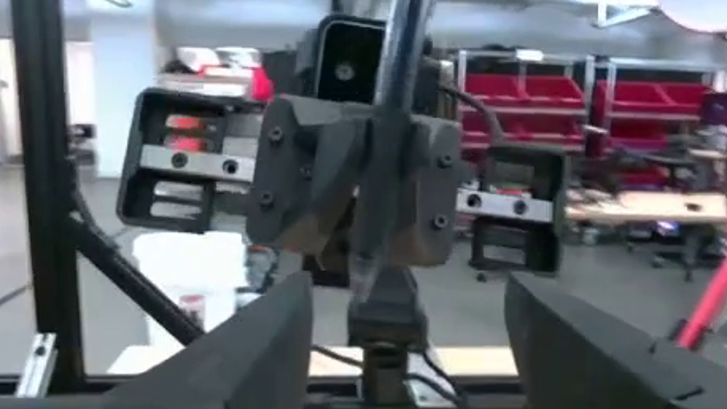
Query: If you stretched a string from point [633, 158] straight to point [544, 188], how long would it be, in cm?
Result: Around 396.1 cm, point to point.
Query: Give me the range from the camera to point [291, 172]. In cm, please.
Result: 19.2 cm, roughly.
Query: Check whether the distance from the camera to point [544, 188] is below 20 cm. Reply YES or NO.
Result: NO.
